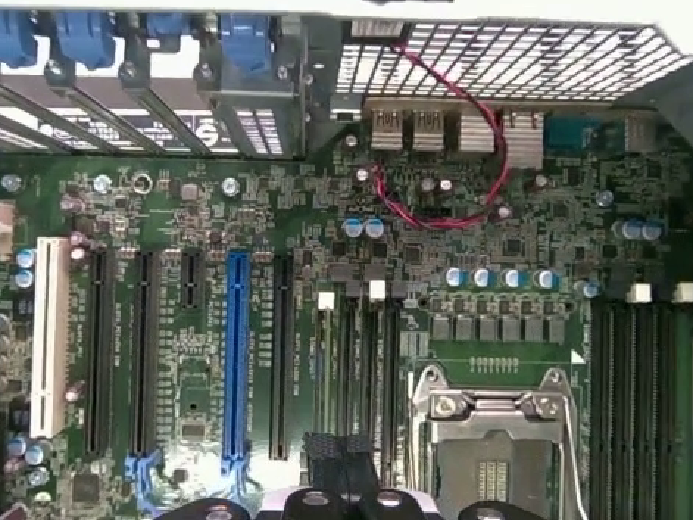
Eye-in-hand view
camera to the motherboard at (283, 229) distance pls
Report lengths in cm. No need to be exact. 27 cm
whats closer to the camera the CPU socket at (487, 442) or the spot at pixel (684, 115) the spot at pixel (684, 115)
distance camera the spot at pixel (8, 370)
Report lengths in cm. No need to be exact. 26 cm
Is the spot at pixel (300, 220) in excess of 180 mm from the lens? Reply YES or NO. YES
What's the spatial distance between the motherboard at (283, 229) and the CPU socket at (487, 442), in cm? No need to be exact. 13 cm
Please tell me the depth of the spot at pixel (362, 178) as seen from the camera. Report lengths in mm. 256 mm
